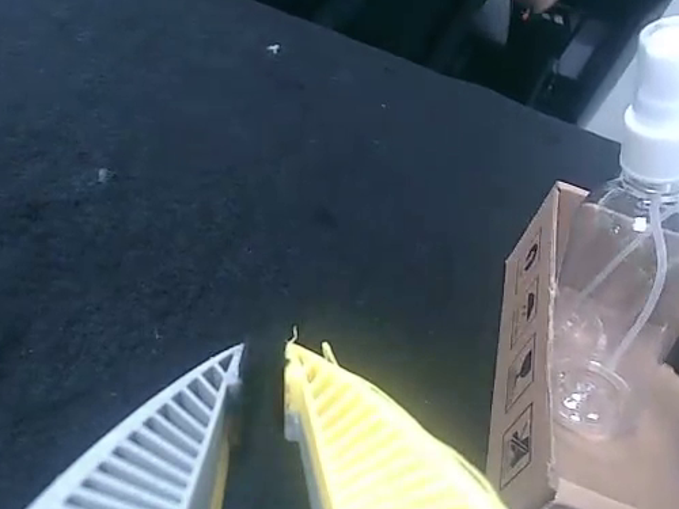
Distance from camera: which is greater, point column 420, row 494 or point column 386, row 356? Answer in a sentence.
Between point column 420, row 494 and point column 386, row 356, the one lying at greater depth is point column 386, row 356.

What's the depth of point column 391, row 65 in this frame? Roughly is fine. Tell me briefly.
Point column 391, row 65 sits 42cm from the camera.

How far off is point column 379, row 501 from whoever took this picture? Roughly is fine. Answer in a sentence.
The distance from the camera to point column 379, row 501 comes out to 9cm.

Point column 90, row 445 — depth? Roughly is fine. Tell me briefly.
The depth at point column 90, row 445 is 20cm.

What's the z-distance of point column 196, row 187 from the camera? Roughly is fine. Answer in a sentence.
The distance between the lens and point column 196, row 187 is 29cm.

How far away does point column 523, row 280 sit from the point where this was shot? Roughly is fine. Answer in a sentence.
The z-distance from the camera to point column 523, row 280 is 27cm.

